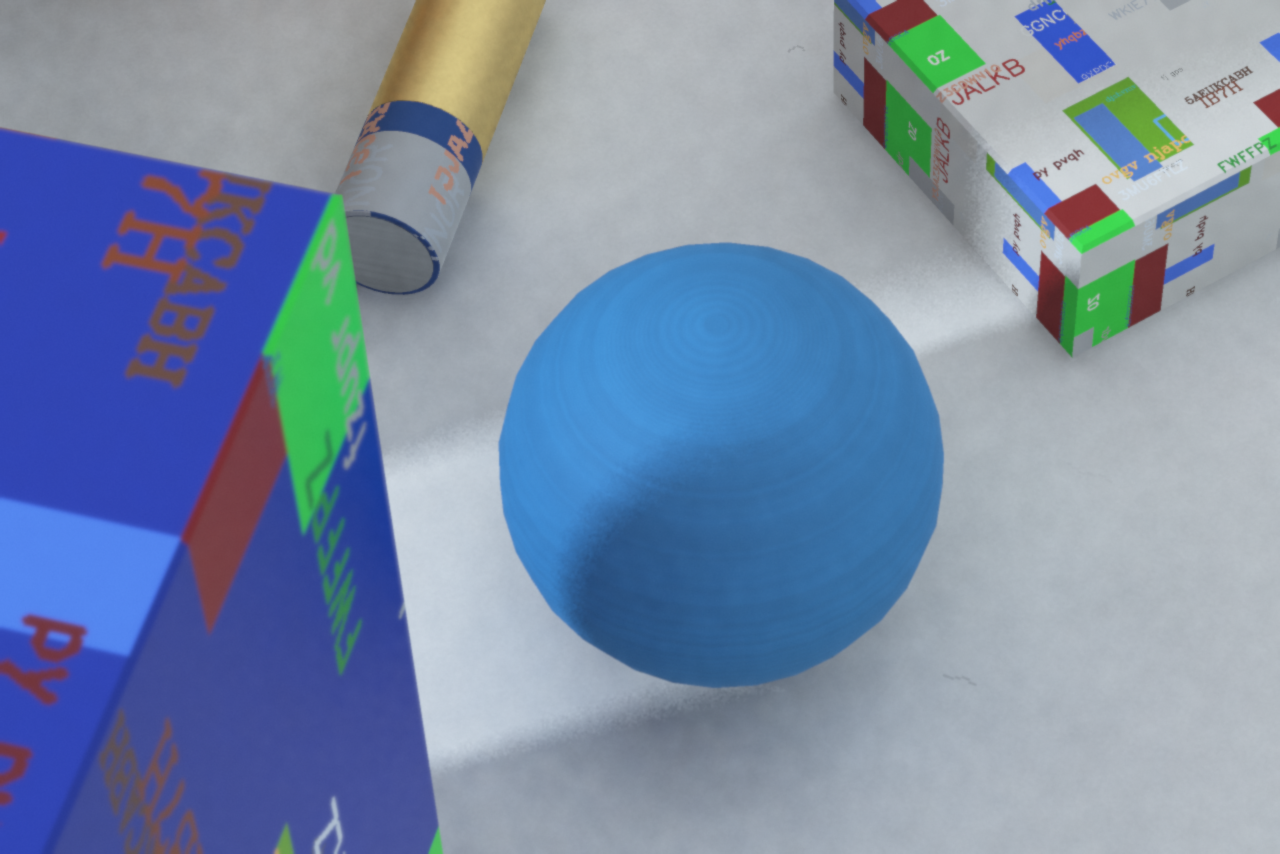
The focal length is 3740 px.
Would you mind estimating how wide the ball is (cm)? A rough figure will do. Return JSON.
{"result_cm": 7}
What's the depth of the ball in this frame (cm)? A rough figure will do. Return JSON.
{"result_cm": 53}
